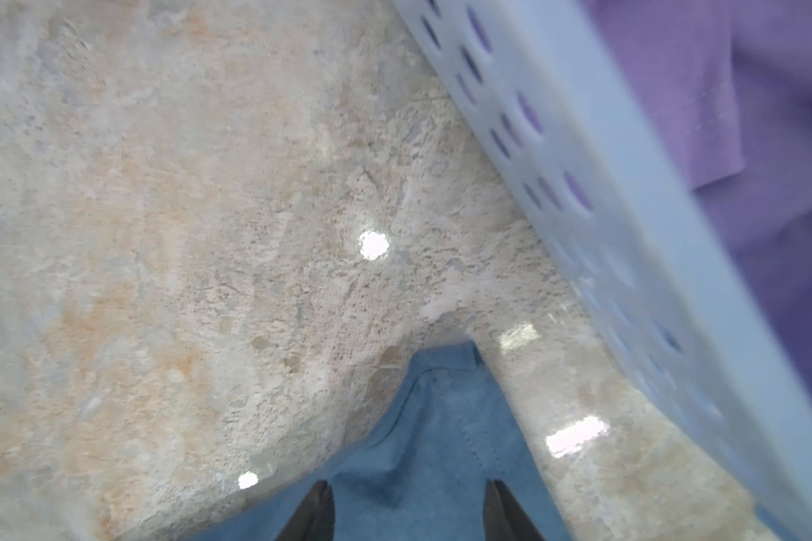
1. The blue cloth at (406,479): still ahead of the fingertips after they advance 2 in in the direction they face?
no
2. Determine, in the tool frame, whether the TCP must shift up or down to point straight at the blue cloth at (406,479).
down
